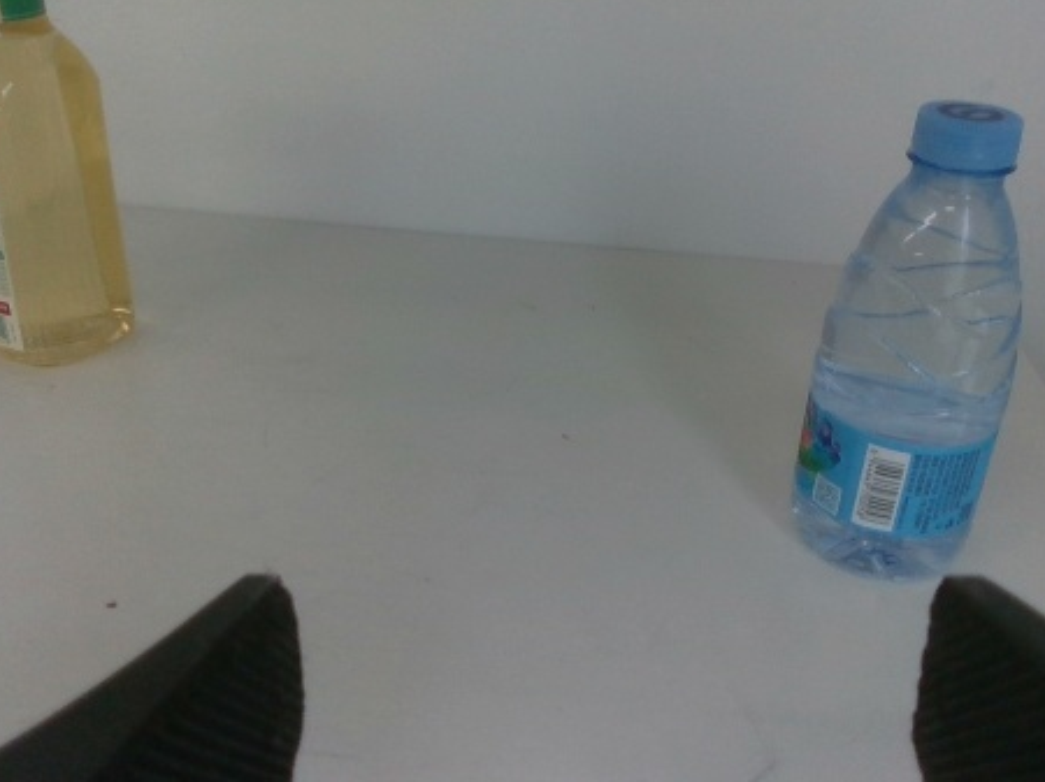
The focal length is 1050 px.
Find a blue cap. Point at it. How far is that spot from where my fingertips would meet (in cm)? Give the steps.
Where the fingertips would meet: pixel (620, 642), depth ≈ 11.9 cm
Blue cap: pixel (967, 133), depth ≈ 31.6 cm
Forward = object depth - fingertip depth = 31.6 - 11.9 = 19.7 cm
Right of the fingertips ≈ 11.5 cm
Down from the fingertips ≈ -10.0 cm
Distance = sqrt(forward^2 + right^2 + down^2) = sqrt(19.7^2 + 11.5^2 + (-10.0)^2) = 24.9 cm
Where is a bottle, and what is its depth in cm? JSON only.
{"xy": [1, 82], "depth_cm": 41.2}
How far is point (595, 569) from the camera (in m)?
0.38
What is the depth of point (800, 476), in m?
0.40
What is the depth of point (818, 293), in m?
0.61
